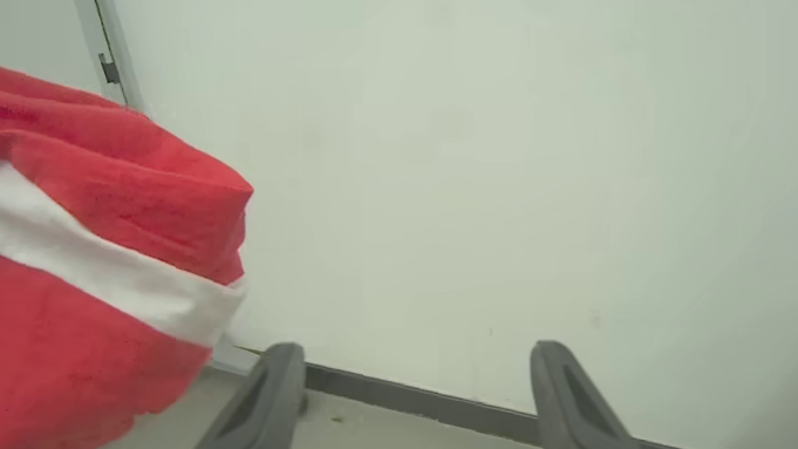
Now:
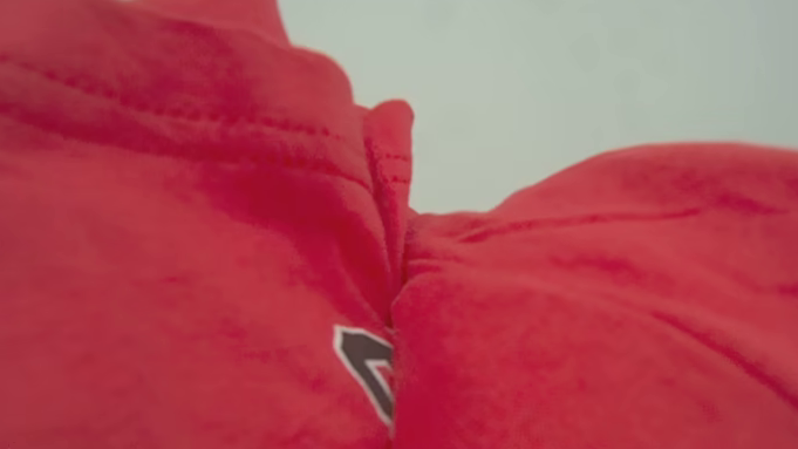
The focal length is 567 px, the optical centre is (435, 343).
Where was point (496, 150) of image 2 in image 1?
[597, 76]
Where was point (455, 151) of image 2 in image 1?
[552, 82]
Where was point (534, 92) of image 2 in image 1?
[639, 7]
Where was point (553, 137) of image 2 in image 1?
[661, 56]
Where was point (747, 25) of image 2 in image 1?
out of view
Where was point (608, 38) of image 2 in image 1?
out of view
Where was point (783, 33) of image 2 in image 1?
out of view
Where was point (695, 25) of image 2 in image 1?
out of view
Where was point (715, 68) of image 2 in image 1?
out of view
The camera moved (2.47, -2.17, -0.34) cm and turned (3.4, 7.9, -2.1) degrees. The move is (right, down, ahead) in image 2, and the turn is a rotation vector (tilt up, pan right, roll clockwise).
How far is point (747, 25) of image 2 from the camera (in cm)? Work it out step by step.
In image 1: out of view, so can't triangulate
Depth by eye ≈ 43.5 cm
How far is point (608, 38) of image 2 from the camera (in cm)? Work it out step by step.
In image 1: out of view, so can't triangulate
Depth by eye ≈ 47.4 cm
